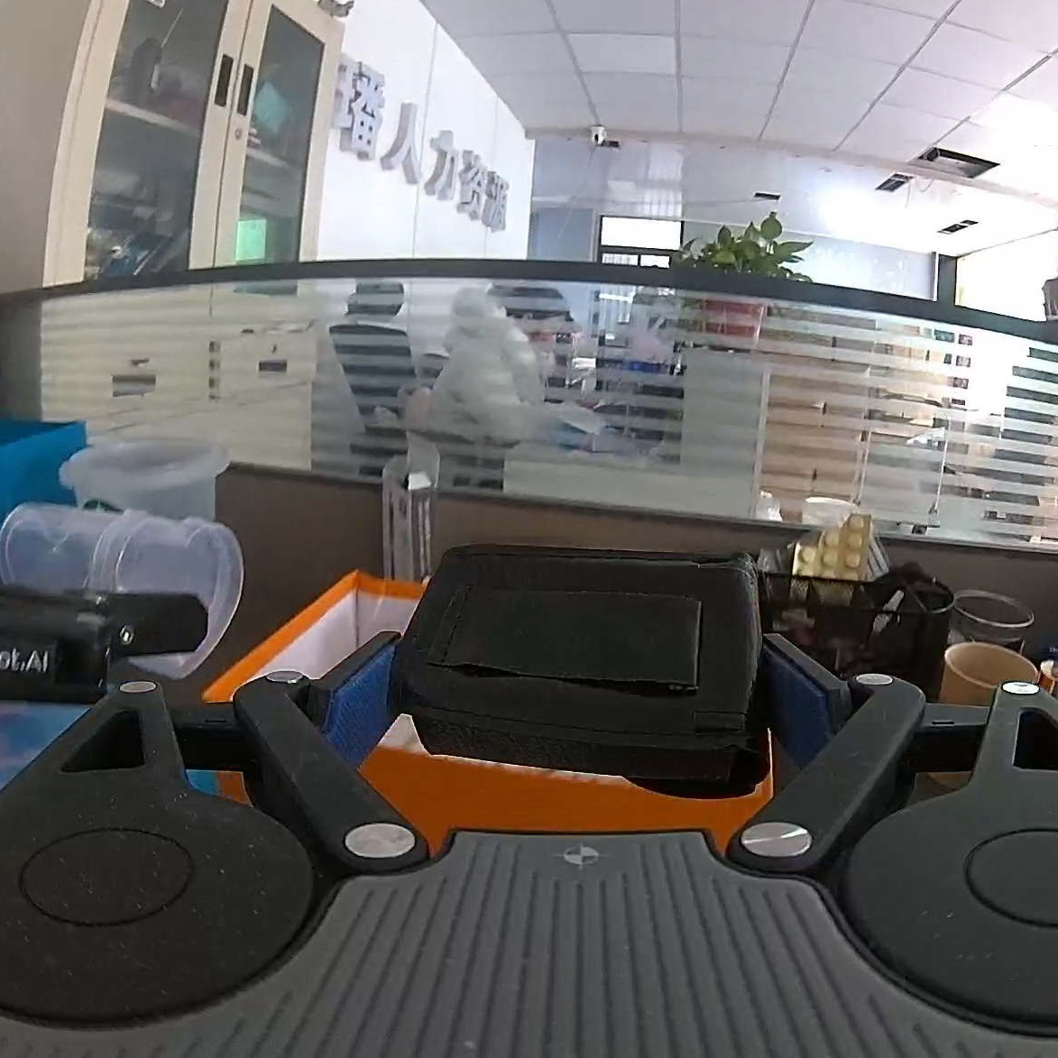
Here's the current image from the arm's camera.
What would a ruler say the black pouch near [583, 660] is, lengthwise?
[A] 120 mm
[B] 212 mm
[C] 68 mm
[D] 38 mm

C

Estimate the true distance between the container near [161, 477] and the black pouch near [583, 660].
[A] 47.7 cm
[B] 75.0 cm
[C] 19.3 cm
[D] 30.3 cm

A

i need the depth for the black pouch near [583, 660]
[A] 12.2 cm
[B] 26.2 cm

A

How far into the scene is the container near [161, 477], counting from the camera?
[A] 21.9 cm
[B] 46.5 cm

B

